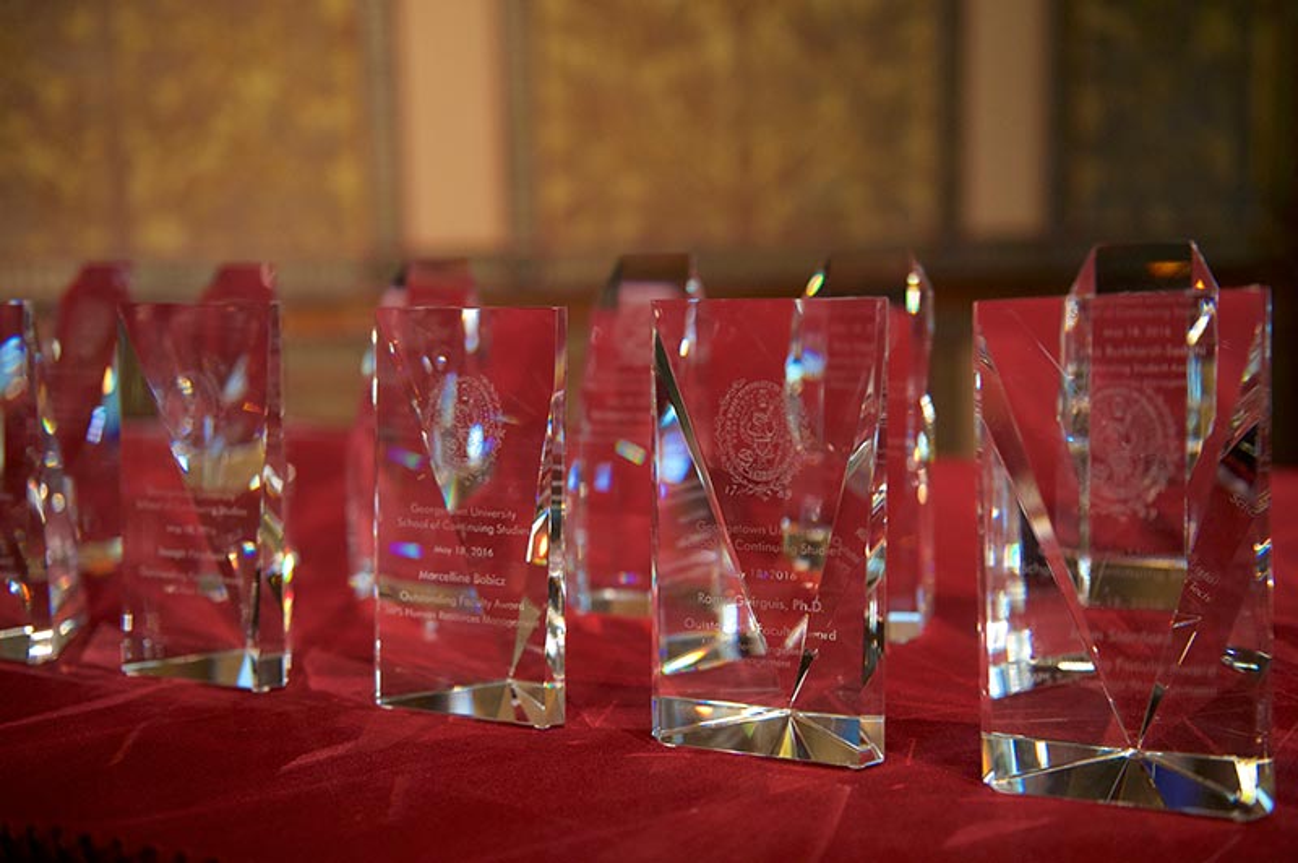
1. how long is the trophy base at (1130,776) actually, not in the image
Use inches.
3.8
